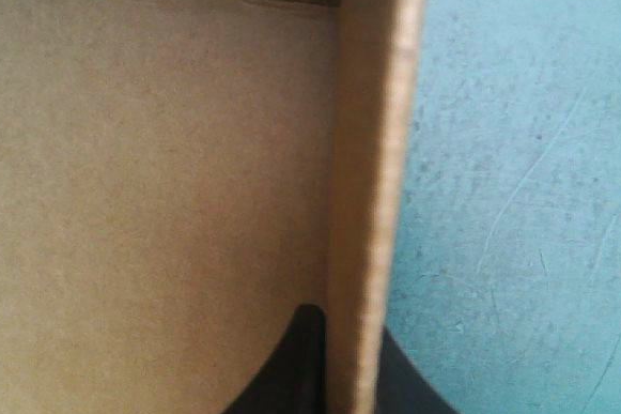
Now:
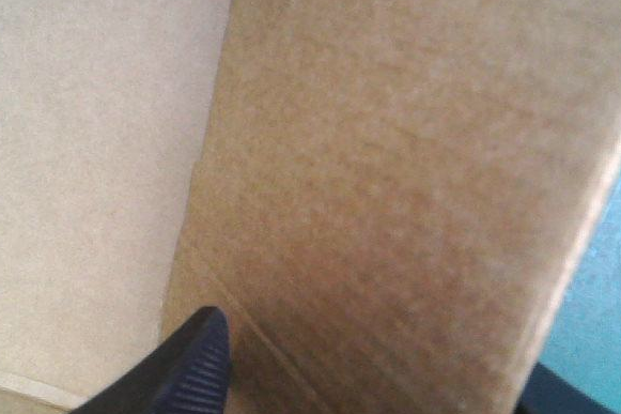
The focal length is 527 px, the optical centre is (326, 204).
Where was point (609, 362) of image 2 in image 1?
[495, 380]
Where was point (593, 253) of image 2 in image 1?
[474, 294]
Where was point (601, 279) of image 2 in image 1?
[482, 314]
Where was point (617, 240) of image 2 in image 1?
[490, 284]
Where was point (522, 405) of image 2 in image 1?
on the gripper
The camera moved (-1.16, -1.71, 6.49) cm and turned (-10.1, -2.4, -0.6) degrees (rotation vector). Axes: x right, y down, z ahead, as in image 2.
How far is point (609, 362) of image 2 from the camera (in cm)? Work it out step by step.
Match in image 1: (495, 380)
Lens distortion: small
With the camera's turn undone = (495, 380) rotated by (10.1, 2.4, 0.6) degrees = (511, 285)
Parallax in x = 511 - 609 = -98 px
Pixels from centre = 511 - 326 = 185 px
Depth = (focal length × move right - pixels from centre × move ahead) / parallax = (527 × (-1.16) - 185 × 6.49) / (-98) = (-611.32 - 1200.65) / (-98) = -1811.97 / (-98) = 18.5 cm
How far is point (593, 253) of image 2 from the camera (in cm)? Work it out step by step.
Match in image 1: (474, 294)
Lens distortion: small
With the camera's turn undone = (474, 294) rotated by (10.1, 2.4, 0.6) degrees = (495, 202)
Parallax in x = 495 - 593 = -98 px
Pixels from centre = 495 - 326 = 169 px
Depth = (focal length × move right - pixels from centre × move ahead) / parallax = (527 × (-1.16) - 169 × 6.49) / (-98) = (-611.32 - 1096.81) / (-98) = -1708.13 / (-98) = 17.4 cm
